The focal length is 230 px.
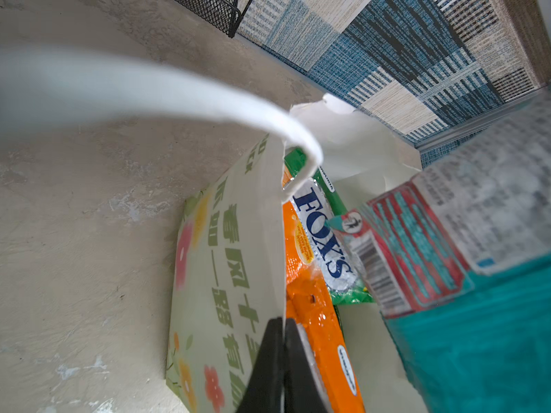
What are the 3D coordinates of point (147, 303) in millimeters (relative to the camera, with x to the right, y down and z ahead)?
(-152, 108, 284)

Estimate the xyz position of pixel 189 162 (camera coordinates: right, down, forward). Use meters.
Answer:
(-0.127, -0.062, 0.346)

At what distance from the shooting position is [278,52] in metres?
0.516

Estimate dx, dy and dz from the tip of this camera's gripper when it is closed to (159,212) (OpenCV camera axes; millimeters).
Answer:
(-155, -41, 215)

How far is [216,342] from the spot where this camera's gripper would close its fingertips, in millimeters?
88

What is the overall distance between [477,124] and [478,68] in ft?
0.781

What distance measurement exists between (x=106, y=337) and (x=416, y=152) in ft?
3.190

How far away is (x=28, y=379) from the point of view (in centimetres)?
22.5

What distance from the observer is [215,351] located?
0.534ft

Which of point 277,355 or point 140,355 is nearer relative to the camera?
point 277,355

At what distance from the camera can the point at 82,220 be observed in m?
0.268

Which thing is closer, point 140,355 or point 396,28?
point 140,355

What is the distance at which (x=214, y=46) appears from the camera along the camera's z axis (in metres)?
0.415

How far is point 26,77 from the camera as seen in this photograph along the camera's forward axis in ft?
0.874

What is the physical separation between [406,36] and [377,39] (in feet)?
0.203

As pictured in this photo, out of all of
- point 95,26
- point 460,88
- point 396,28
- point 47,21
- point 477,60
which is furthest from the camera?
point 460,88

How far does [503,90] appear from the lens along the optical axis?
622 mm

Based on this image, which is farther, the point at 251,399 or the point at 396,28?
the point at 396,28

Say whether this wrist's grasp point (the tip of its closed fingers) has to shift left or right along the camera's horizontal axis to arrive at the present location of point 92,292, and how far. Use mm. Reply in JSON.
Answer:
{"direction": "left", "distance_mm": 202}

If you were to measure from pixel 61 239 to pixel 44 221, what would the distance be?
0.023 m

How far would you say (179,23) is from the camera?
1.275 ft

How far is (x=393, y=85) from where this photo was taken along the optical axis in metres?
0.613

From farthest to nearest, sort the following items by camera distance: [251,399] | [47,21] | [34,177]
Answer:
[47,21] → [34,177] → [251,399]

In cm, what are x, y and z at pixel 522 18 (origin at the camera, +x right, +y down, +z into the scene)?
(50.5, -35.9, 44.3)

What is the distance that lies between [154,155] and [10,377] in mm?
244

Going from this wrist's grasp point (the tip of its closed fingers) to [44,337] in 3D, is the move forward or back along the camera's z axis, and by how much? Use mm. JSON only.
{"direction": "forward", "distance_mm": 139}

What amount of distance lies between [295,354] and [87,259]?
28.5 centimetres
